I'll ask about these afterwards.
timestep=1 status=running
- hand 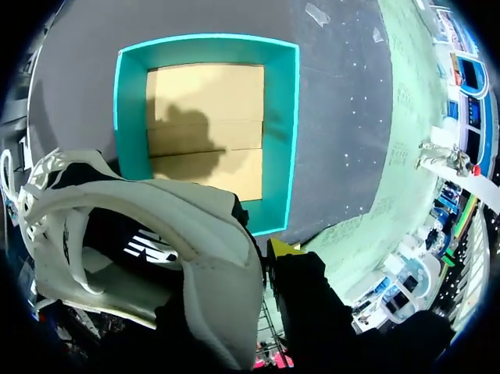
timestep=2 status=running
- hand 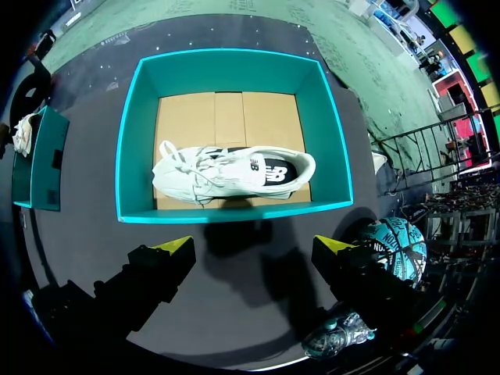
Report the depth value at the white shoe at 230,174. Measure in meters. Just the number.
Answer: 0.24
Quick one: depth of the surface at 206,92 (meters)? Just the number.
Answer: 0.35
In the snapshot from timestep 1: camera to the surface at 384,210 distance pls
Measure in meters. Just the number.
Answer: 2.14
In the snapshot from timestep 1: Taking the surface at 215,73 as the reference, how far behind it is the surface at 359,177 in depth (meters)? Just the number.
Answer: 1.23
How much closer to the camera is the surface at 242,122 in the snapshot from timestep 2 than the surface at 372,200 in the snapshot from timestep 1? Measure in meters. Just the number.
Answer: 1.43
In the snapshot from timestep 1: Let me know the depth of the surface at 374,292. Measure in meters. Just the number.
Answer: 3.22
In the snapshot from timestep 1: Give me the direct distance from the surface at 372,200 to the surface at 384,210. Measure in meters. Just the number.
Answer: 0.75
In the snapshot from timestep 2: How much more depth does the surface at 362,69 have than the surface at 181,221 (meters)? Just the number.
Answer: 1.44
